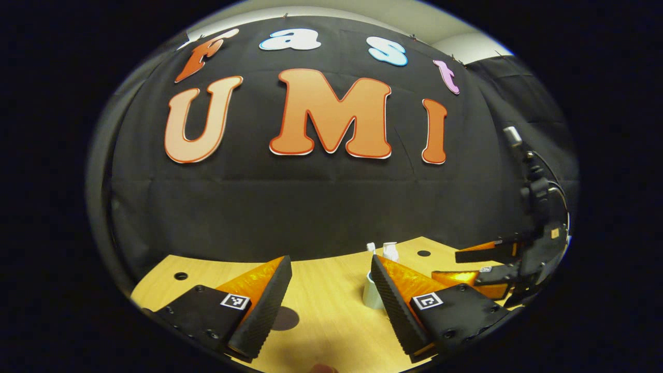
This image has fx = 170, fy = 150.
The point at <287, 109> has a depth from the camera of 40 centimetres.
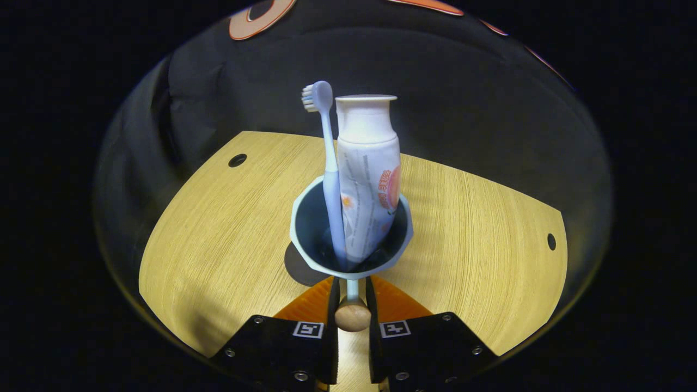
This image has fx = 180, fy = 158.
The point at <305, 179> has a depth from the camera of 32 centimetres.
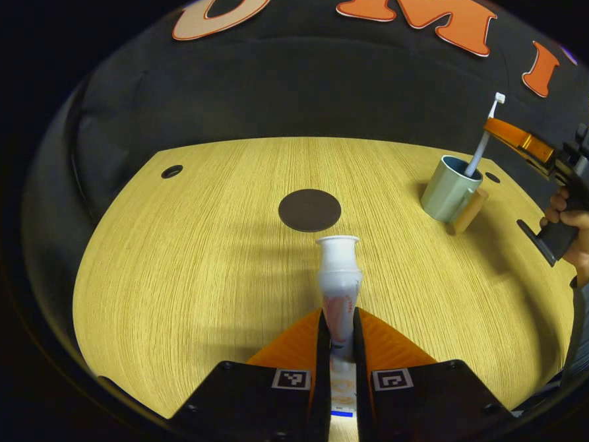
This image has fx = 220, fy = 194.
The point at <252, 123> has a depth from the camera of 51 centimetres.
